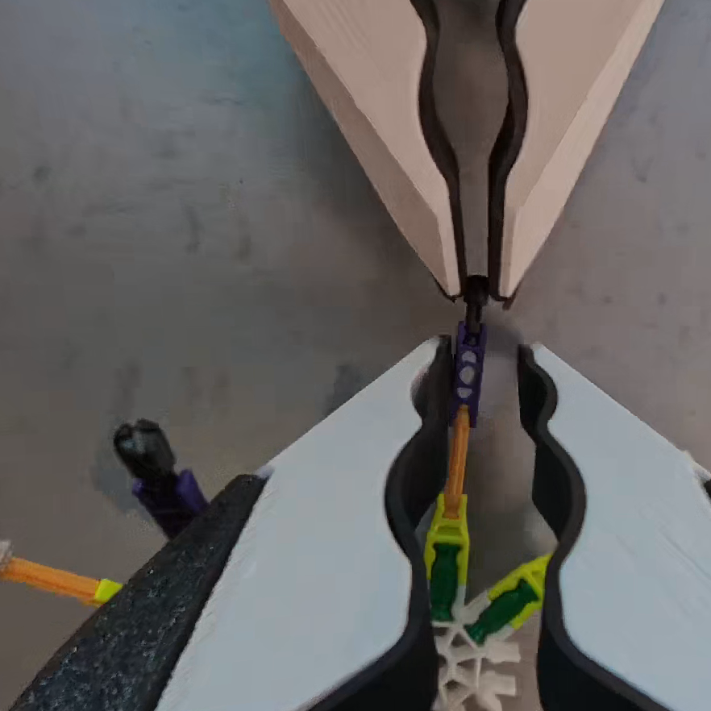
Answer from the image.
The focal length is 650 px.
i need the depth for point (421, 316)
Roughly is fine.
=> 16 centimeters
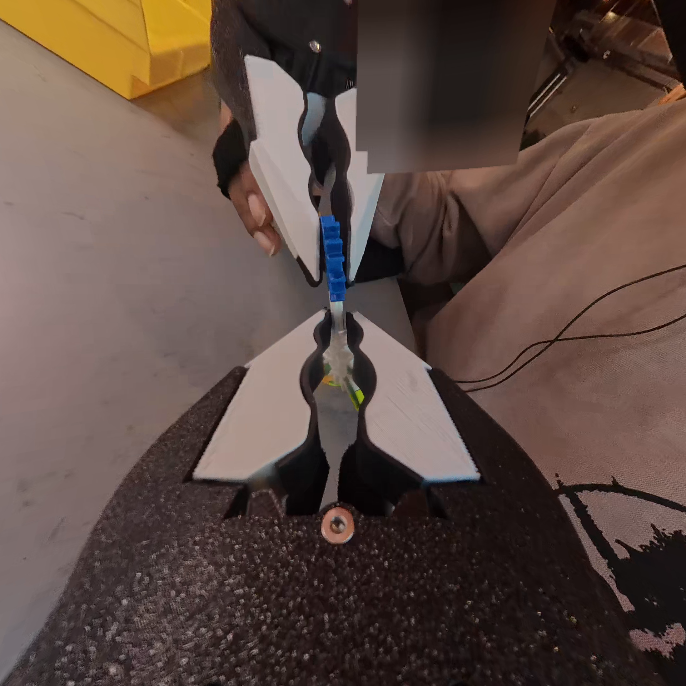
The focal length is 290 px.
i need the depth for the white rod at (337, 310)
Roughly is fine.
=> 13 centimeters
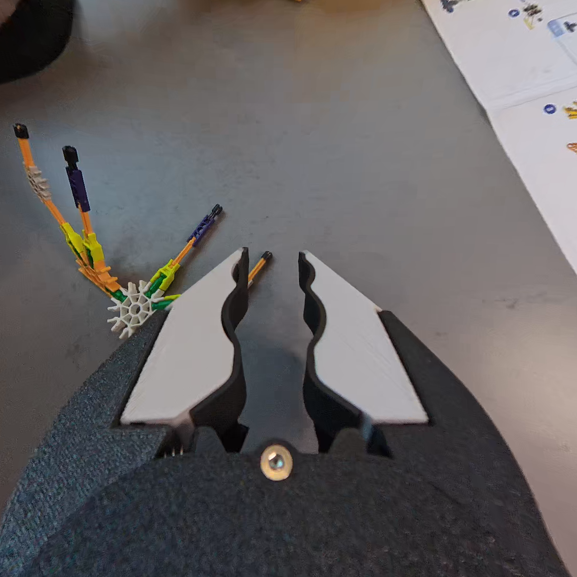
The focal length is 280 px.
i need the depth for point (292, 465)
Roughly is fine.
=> 5 centimeters
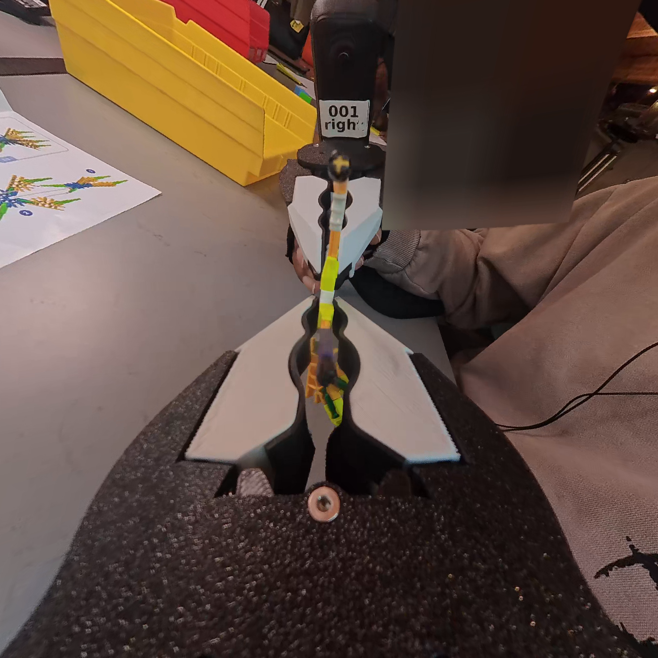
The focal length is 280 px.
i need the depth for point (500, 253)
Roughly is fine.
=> 34 centimeters
